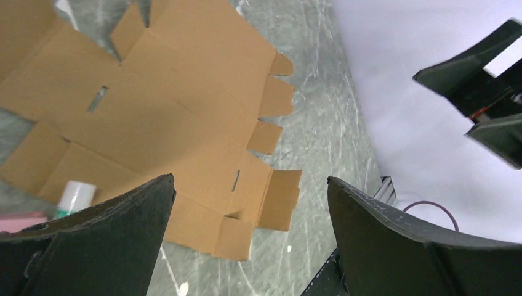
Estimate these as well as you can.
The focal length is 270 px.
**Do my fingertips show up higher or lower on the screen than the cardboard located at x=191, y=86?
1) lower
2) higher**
1

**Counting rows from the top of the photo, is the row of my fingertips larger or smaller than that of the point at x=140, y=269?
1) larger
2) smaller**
2

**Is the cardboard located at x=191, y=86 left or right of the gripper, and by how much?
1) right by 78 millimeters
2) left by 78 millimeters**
2

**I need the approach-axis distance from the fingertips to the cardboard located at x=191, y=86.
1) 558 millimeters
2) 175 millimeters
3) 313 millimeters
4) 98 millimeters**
2

